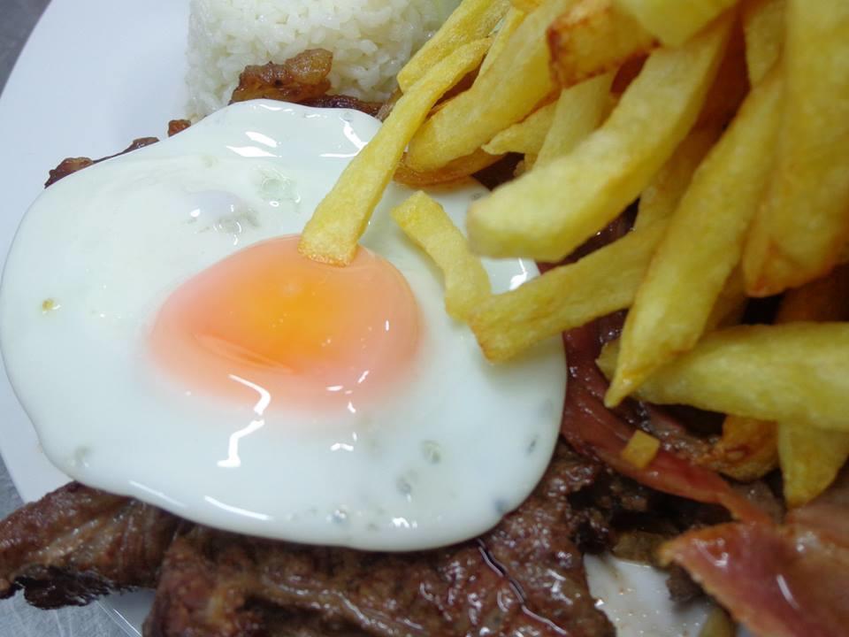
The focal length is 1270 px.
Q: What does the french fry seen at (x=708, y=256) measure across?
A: 1.2 centimetres
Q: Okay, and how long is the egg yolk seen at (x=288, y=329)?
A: 4.6 centimetres
